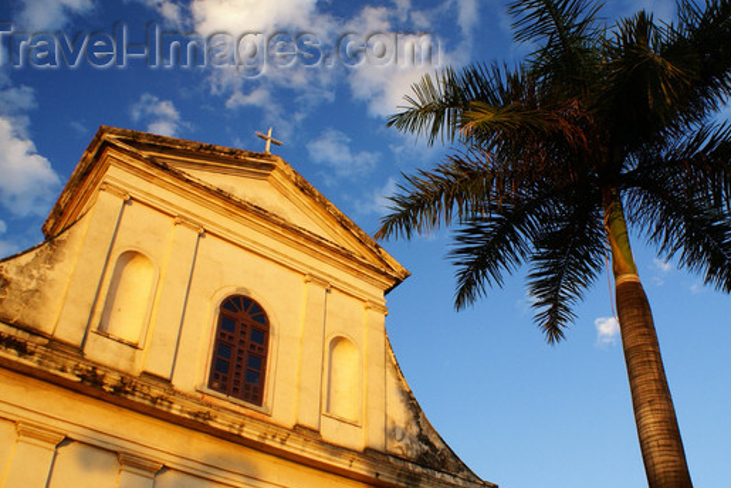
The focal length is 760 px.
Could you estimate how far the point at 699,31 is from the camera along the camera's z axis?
1071 cm

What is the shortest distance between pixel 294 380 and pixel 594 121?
6.07 metres

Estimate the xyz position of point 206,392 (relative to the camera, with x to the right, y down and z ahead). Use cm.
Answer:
(-224, 209, 1085)

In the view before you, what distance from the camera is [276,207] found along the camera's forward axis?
13845 millimetres

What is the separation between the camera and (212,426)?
10248mm

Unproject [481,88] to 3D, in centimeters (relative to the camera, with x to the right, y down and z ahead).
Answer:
(181, -242, 1173)

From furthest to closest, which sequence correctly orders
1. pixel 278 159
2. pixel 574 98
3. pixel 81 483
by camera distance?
pixel 278 159
pixel 574 98
pixel 81 483

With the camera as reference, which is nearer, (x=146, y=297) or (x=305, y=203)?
(x=146, y=297)

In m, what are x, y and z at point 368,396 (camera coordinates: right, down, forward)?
(0.05, 2.57, 12.87)

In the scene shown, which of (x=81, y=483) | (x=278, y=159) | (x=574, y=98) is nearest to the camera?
(x=81, y=483)

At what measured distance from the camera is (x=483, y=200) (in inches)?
468

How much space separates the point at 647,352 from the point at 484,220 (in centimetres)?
337

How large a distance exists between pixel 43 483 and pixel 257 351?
3896 mm

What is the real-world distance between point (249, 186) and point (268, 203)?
1.53 ft

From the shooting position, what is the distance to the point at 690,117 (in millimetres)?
11316

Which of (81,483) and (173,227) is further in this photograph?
(173,227)

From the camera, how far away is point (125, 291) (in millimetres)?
11297

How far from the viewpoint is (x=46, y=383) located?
9.37 meters

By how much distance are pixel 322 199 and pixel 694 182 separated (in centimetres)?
655

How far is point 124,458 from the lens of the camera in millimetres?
9517

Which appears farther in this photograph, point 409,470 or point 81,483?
point 409,470

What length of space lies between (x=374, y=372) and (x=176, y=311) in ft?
12.3

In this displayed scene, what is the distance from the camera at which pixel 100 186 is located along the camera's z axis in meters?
11.7
